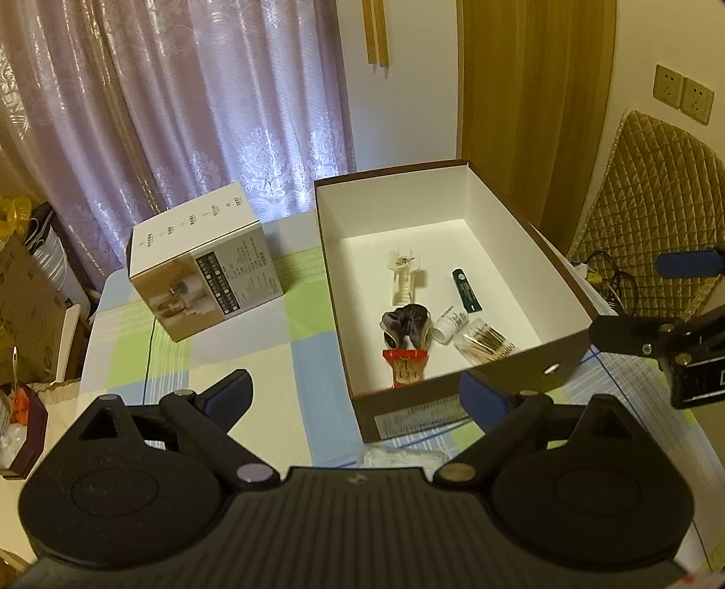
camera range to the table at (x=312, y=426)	14.1 inches
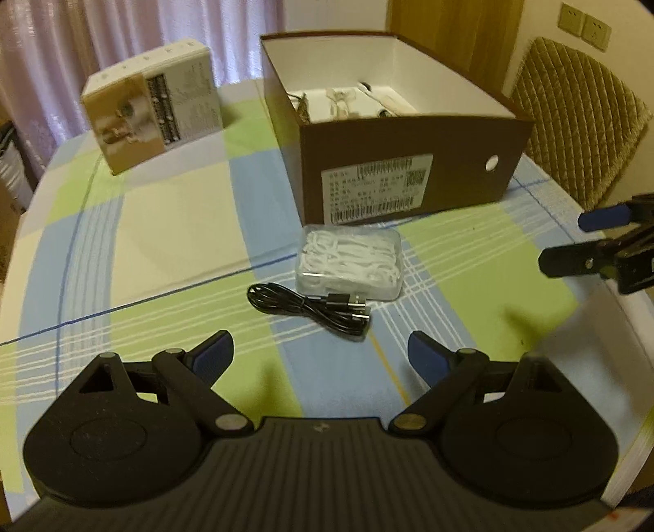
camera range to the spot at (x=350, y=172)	9.4 inches
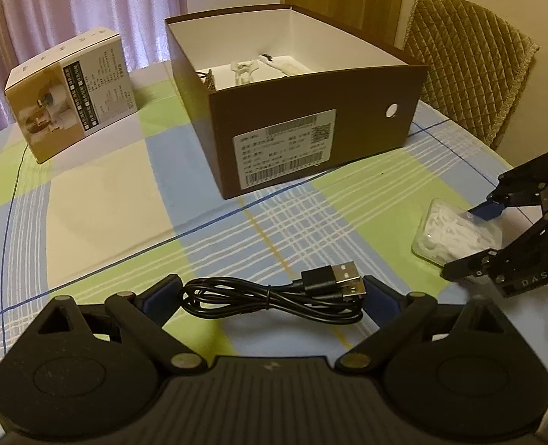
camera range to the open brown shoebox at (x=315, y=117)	9.8 inches
